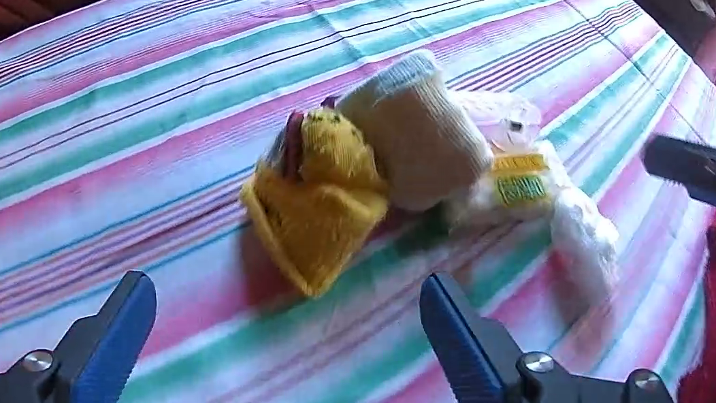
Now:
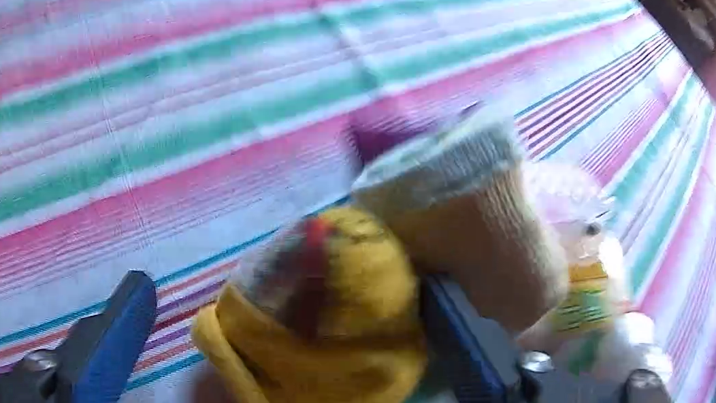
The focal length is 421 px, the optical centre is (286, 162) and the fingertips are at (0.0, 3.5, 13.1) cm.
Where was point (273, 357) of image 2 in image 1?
[277, 197]
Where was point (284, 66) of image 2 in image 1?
[294, 49]
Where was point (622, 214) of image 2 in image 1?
[573, 138]
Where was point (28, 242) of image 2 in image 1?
[126, 166]
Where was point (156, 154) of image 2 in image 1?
[211, 108]
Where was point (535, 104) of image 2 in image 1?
[490, 62]
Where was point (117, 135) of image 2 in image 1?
[183, 99]
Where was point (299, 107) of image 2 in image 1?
[306, 74]
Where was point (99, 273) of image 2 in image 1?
[176, 180]
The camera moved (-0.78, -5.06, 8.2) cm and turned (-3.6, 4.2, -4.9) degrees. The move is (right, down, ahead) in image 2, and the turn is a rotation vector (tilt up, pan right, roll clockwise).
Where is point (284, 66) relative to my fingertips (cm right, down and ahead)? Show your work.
In image 1: (294, 49)
Lens distortion: small
Corrected for the turn = (294, 49) rotated by (3.6, -4.2, 4.9) degrees = (274, 20)
Shift in y = 20 − 66 = -46 px
Pixels from centre = 20 − 162 = -142 px
Depth = (focal length × move down − pixels from centre × move ahead) ÷ shift = (421 × (-5.06) − (-142) × 8.2) ÷ (-46) = (-2130.26 − (-1164.4)) ÷ (-46) = -965.86 ÷ (-46) = 21.0 cm
Right of the camera = (x − centre x) × depth ÷ focal length = (284 − 286) × 21.0 ÷ 421 = -0.1 cm
Down from the camera = (y − centre y) × depth ÷ focal length = (66 − 162) × 21.0 ÷ 421 = -4.8 cm
Offset = (right, down, depth) − fingertips = (-0.1, -4.8, 21.0) − (0.0, 3.5, 13.1) = (-0.1, -8.3, 7.9) cm
Between the fingers? no
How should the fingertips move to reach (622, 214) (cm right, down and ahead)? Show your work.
In image 1: (573, 138)
Lens distortion: too large to triangulate
Depth by eye ≈ 20.2 cm
Right of the camera ≈ 21.3 cm
Down from the camera ≈ 3.3 cm
Offset = (right, down, depth) − fingertips = (21.3, 3.3, 20.2) − (0.0, 3.5, 13.1) = (21.3, -0.2, 7.1) cm
Between the fingers? no
